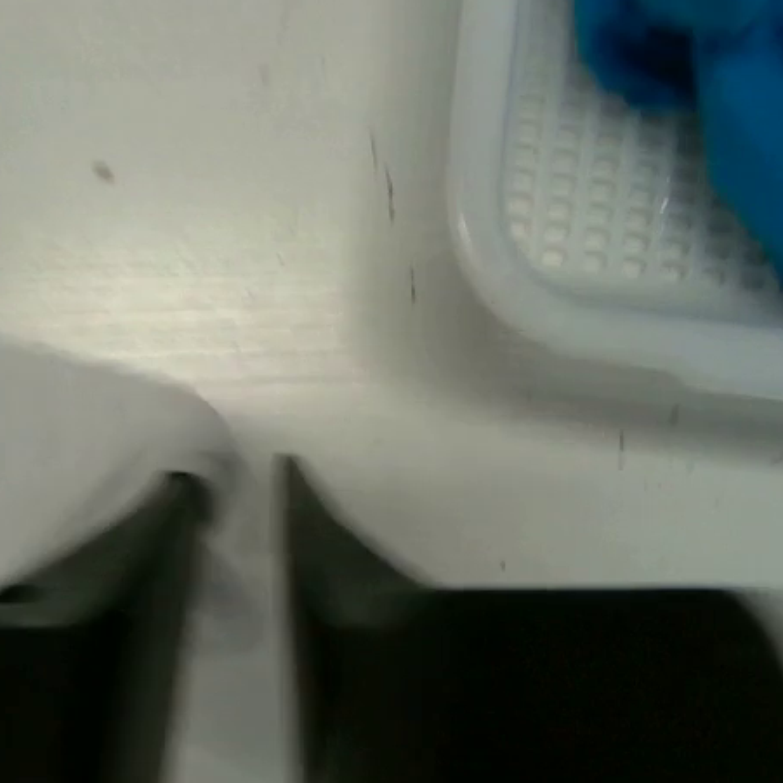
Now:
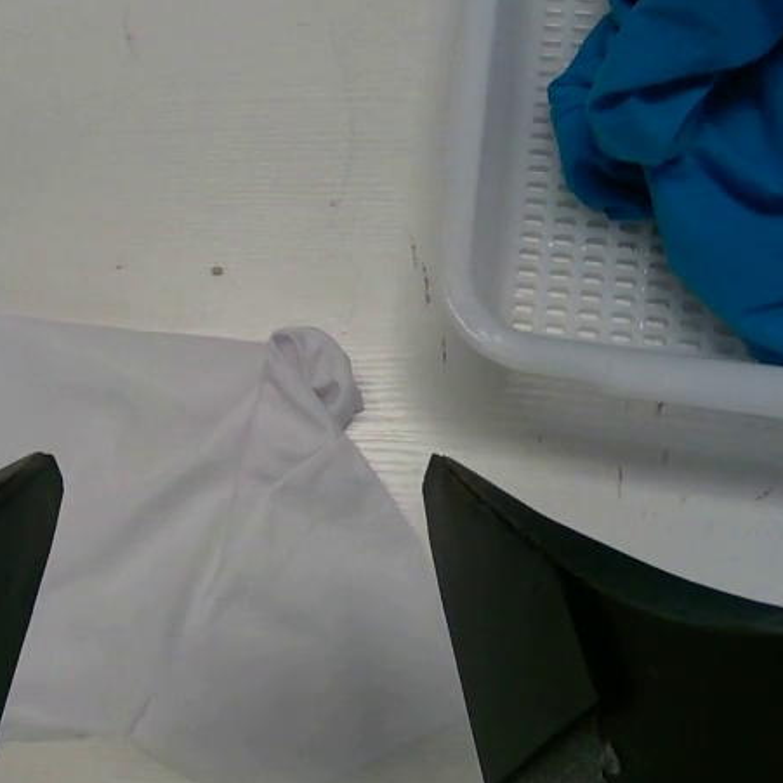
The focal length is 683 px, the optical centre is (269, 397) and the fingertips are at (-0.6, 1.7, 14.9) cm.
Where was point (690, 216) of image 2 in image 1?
[752, 108]
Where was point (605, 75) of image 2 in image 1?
out of view
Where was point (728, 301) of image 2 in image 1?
out of view
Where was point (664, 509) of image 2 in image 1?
[669, 480]
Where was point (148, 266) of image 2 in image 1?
[4, 164]
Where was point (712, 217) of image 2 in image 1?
[777, 111]
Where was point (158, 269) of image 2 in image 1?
[21, 170]
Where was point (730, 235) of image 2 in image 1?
out of view
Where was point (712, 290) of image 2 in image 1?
[765, 213]
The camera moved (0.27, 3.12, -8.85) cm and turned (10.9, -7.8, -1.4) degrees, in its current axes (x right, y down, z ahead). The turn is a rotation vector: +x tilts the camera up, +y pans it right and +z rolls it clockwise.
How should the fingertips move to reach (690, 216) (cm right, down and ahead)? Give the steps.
Same point in image 1: (752, 108)
Lens distortion: small
Corrected for the turn = (752, 108) rotated by (-10.9, 7.8, 1.4) degrees = (876, 242)
Parallax in x = 876 - 690 = 186 px
Pixels from centre = 876 - 269 = 607 px
Depth = (focal length * move right - pixels from centre * move ahead) / parallax = (683 * 0.27 - 607 * (-8.85)) / 186 = (184.41 - (-5371.95)) / 186 = 5556.36 / 186 = 29.9 cm
Right of the camera ~ 18.7 cm
Down from the camera ~ -8.0 cm
From the fingertips = (right, down, depth) - fingertips = (18.7, -8.0, 29.9) - (-0.6, 1.7, 14.9) = (19.3, -9.7, 15.0) cm
Between the fingers? no
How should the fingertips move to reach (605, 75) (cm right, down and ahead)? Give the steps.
Same point in image 1: out of view, so can't triangulate
Depth ~ 27.3 cm
Right of the camera ~ 13.6 cm
Down from the camera ~ -13.1 cm
From the fingertips = (right, down, depth) - fingertips = (13.6, -13.1, 27.3) - (-0.6, 1.7, 14.9) = (14.2, -14.8, 12.4) cm
Between the fingers? no
